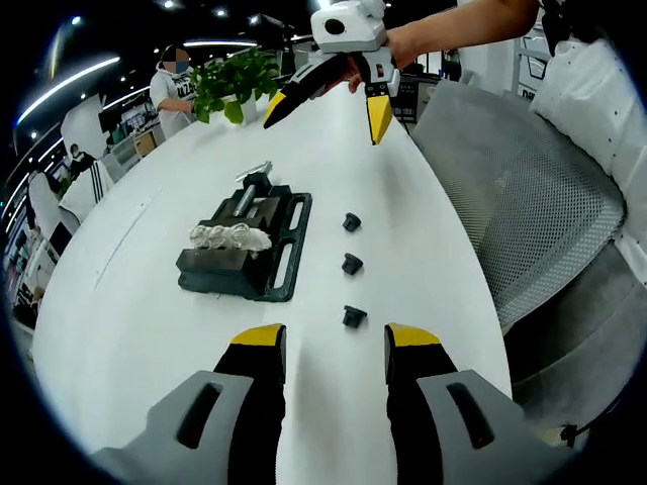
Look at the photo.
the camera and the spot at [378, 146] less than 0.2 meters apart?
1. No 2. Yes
1.

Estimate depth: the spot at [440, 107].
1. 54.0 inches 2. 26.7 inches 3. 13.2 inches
3.

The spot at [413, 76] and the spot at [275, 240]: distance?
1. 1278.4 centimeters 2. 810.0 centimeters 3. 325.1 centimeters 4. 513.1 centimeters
3.

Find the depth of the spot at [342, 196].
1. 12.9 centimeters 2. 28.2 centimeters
2.

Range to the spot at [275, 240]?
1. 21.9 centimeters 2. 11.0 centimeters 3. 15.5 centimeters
1.

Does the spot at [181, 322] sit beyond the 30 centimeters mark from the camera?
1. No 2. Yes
1.

